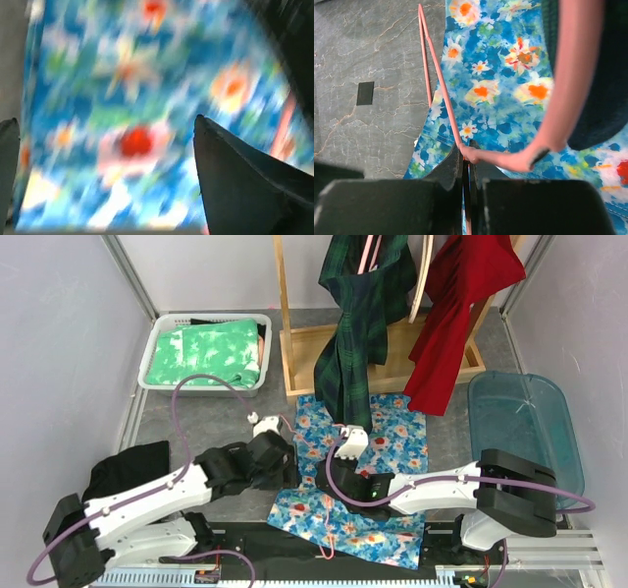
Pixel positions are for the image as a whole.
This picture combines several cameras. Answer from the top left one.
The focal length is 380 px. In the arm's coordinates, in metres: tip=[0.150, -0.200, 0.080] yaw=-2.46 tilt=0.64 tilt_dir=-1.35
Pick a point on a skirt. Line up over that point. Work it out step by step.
Skirt: pixel (132, 90)
Where the gripper would land: (72, 83)
Error right in the image ≈ 0.035 m
Error up in the image ≈ -0.009 m
Image right, in the arm's axes = (cos(yaw), sin(yaw)) = (cos(-2.46), sin(-2.46)) = (-0.777, -0.630)
Image up, in the arm's axes = (-sin(yaw), cos(yaw)) = (0.630, -0.777)
Move = error right * image right + error up * image up = 0.035 * (-0.777, -0.630) + (-0.009) * (0.630, -0.777) = (-0.033, -0.015) m
Goal = tip + move = (0.150, -0.200) + (-0.033, -0.015) = (0.117, -0.215) m
Distance to move = sqrt((-0.033)^2 + (-0.015)^2) = 0.036 m
Already lined up (within 0.02 m)? 0.036 >= 0.02, so no
